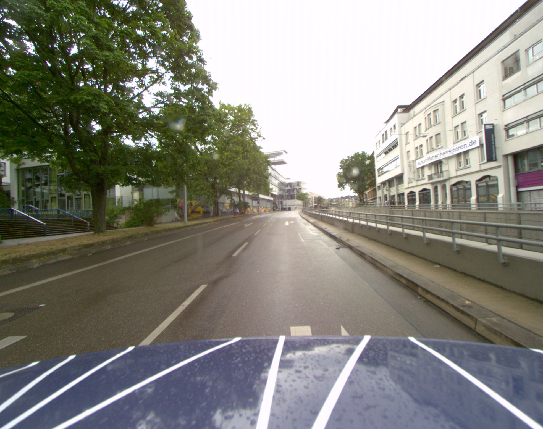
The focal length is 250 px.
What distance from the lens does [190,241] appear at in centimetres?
1385

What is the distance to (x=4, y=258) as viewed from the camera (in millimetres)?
8502

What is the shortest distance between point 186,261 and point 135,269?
1468 millimetres

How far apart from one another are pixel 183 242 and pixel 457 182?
3440 cm

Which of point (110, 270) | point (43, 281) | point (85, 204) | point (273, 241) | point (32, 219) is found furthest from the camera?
point (85, 204)

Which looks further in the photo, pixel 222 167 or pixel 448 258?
pixel 222 167

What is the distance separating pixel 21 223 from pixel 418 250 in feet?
92.2

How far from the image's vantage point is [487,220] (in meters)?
13.3

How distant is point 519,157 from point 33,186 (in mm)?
62252

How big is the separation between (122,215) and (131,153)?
10.4m

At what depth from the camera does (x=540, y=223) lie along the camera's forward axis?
10.5m

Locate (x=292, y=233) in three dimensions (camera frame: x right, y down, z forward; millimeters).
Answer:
(1288, 1134, 14953)

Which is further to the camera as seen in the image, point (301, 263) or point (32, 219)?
point (32, 219)

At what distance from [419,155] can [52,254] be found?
152 ft

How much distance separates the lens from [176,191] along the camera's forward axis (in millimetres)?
28083

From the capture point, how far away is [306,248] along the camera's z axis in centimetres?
974

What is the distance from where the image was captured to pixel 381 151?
185ft

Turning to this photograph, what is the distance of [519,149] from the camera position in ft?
74.3

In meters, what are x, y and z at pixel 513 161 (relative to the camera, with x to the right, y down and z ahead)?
(24.16, -5.24, 23.84)

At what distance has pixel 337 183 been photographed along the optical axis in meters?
78.0

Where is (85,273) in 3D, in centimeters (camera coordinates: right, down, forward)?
(-529, 167, 748)

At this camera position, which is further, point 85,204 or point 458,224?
point 85,204

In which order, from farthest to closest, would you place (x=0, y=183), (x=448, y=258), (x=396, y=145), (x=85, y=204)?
(x=396, y=145) → (x=0, y=183) → (x=85, y=204) → (x=448, y=258)
